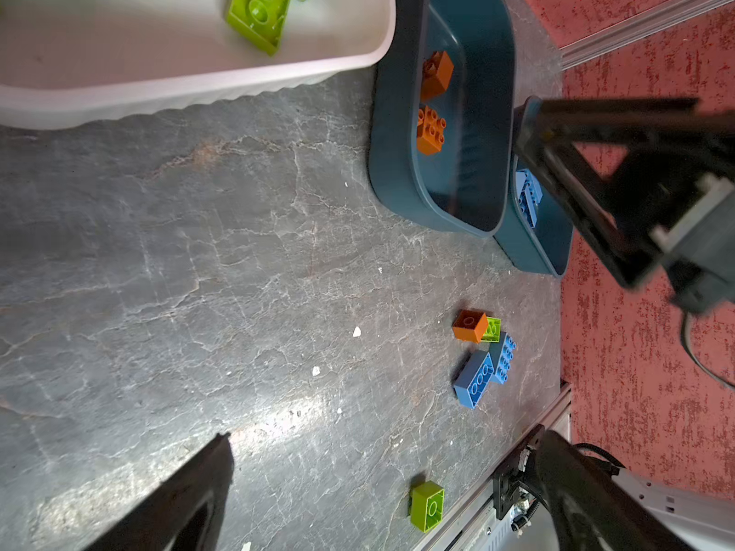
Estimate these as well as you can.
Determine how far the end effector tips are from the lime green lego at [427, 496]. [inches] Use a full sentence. The distance separating the lime green lego at [427, 496] from the fingertips is 11.2 inches.
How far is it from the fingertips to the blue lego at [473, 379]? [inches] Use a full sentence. Measured from the fingertips, the blue lego at [473, 379] is 12.3 inches away.
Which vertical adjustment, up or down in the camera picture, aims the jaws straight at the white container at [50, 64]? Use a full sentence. In the camera picture, the jaws need to travel toward the white container by going up.
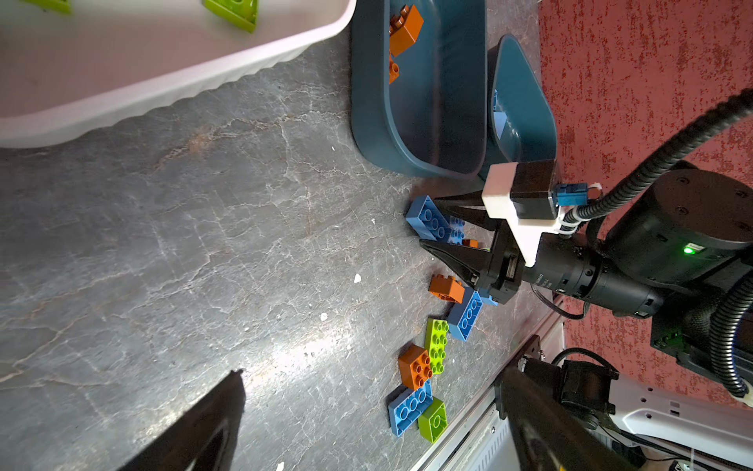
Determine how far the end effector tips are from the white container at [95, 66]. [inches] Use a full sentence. The distance separating the white container from the fingertips is 8.4 inches.
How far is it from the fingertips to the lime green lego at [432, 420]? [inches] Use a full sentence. Measured from the fingertips, the lime green lego at [432, 420] is 11.3 inches away.
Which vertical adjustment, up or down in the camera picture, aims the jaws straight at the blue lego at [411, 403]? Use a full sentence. In the camera picture, the jaws need to travel toward the blue lego at [411, 403] by going down.
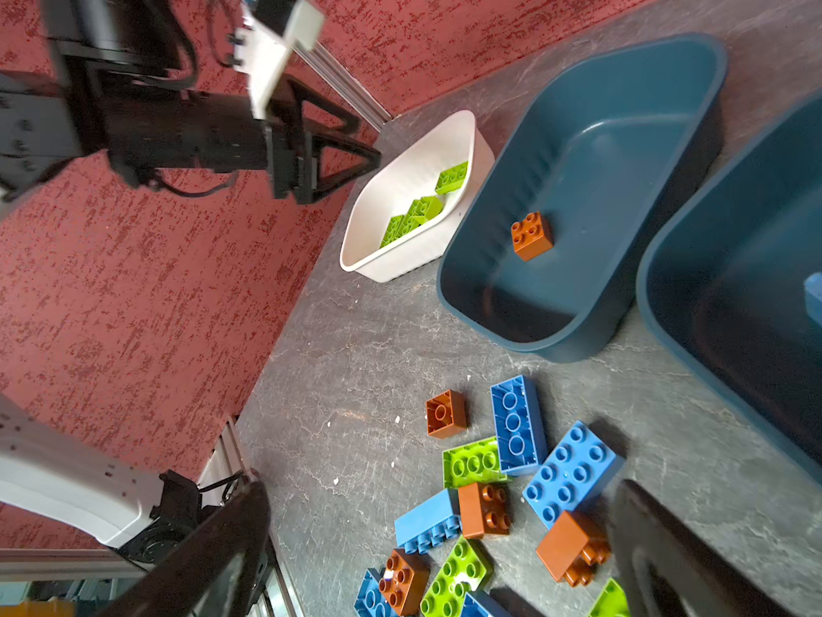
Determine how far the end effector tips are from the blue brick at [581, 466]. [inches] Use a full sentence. The distance separating the blue brick at [581, 466] from the fingertips is 6.6 inches.
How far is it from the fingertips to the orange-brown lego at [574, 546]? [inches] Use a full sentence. Measured from the fingertips, the orange-brown lego at [574, 546] is 6.2 inches away.
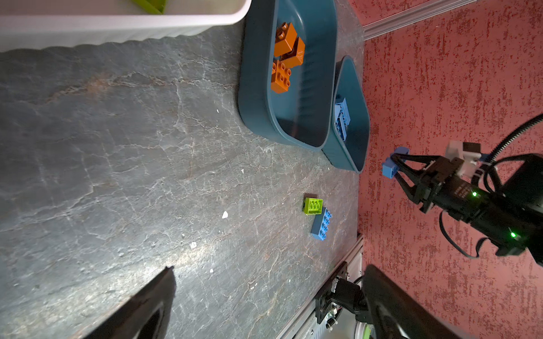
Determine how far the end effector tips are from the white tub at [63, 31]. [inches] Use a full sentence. The distance separating the white tub from the fingertips is 5.7 inches.
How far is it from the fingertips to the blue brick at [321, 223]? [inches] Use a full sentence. Measured from the fingertips, the blue brick at [321, 223] is 14.1 inches away.
